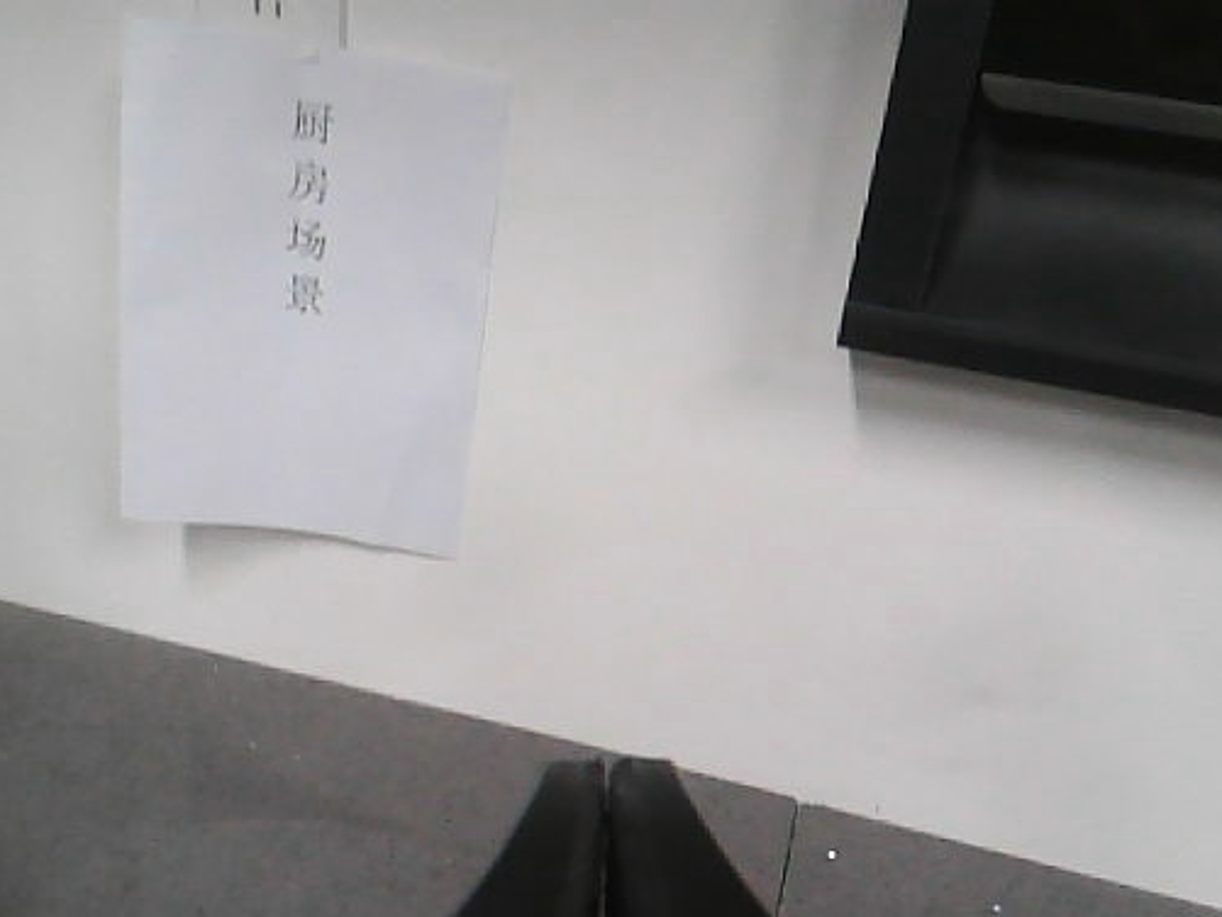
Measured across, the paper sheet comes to 20 centimeters.
